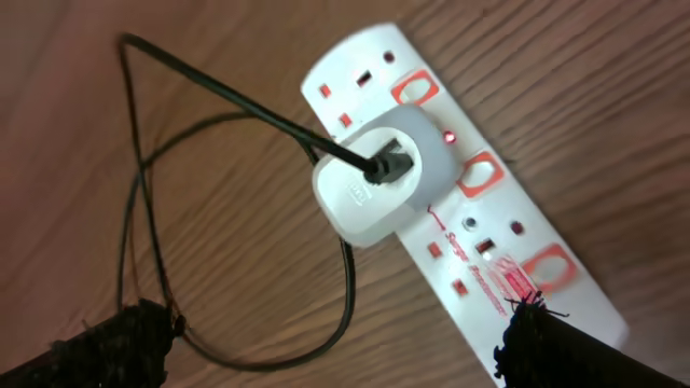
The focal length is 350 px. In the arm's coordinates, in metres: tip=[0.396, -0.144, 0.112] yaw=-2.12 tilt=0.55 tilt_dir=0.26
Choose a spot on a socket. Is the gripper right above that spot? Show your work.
Socket: at (474, 232)
Where the gripper would land: (418, 248)
Error right in the image ≈ 0.027 m
Error up in the image ≈ 0.011 m
Image right, in the arm's axes = (cos(yaw), sin(yaw)) = (cos(-2.12), sin(-2.12)) = (-0.522, -0.853)
Image up, in the arm's axes = (-sin(yaw), cos(yaw)) = (0.853, -0.522)
Move = error right × image right + error up × image up = 0.027 × (-0.522, -0.853) + 0.011 × (0.853, -0.522) = (-0.005, -0.029) m
Target = tip + move = (0.396, -0.144) + (-0.005, -0.029) = (0.391, -0.173) m
Distance to move = √((-0.005)² + (-0.029)²) = 0.029 m
Lined up (within 0.02 m)? 0.029 ≥ 0.02, so no
